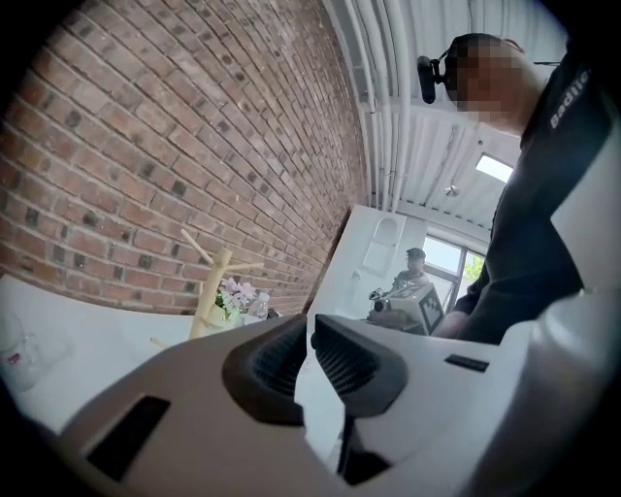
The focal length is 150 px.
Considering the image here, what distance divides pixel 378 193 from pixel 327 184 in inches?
62.86

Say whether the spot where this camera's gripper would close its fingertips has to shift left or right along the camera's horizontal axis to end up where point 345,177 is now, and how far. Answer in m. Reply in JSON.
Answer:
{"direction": "right", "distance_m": 0.334}

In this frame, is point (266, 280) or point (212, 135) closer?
point (212, 135)

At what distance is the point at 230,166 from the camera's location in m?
0.43

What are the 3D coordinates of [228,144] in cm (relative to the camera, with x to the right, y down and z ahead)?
(-27.3, -34.7, 39.4)

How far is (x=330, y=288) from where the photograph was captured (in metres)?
1.38

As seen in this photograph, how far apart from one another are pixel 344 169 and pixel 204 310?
138.8 centimetres

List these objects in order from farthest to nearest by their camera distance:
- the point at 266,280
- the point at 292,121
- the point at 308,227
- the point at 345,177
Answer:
the point at 345,177 > the point at 308,227 > the point at 266,280 > the point at 292,121

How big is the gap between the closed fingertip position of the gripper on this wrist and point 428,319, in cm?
16.2

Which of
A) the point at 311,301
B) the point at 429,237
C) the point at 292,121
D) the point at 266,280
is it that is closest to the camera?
the point at 292,121

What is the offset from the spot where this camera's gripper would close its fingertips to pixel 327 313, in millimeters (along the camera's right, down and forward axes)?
(160, 577, 1206)

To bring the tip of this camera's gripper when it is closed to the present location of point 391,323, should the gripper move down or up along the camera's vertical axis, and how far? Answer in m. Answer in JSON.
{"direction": "down", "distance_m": 0.055}

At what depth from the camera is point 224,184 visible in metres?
0.44

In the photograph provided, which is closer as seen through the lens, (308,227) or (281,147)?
(281,147)

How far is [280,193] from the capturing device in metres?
0.69

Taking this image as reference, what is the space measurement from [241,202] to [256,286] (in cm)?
45.3

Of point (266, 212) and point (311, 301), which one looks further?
point (311, 301)

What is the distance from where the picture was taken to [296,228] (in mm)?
902

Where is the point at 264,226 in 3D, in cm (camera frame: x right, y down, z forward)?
(-21.5, -9.7, 67.2)

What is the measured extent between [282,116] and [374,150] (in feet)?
4.64

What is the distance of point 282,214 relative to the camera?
2.465 feet

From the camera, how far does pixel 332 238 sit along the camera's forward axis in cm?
148.5

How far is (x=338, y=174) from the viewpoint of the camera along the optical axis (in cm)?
112.9

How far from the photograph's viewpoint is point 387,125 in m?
1.07

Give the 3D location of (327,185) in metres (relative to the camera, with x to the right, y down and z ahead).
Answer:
(0.133, -0.461, 1.048)

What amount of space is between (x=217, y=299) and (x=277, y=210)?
1.566ft

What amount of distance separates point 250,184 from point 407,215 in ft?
9.73
